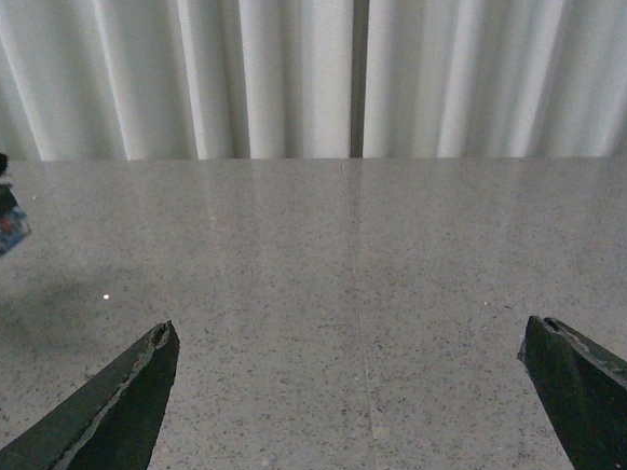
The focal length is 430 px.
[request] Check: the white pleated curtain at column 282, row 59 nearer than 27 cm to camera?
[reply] no
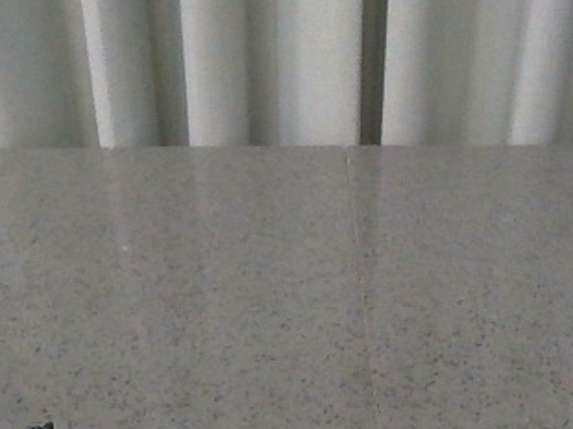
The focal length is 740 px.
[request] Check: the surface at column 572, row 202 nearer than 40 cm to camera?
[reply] no
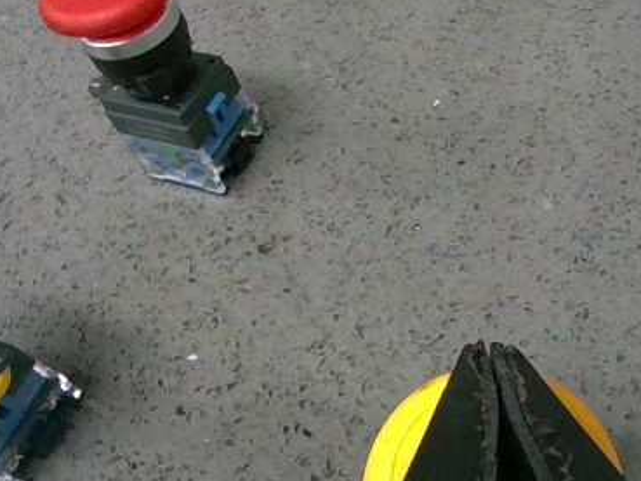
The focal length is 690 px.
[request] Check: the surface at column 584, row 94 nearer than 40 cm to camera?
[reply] yes
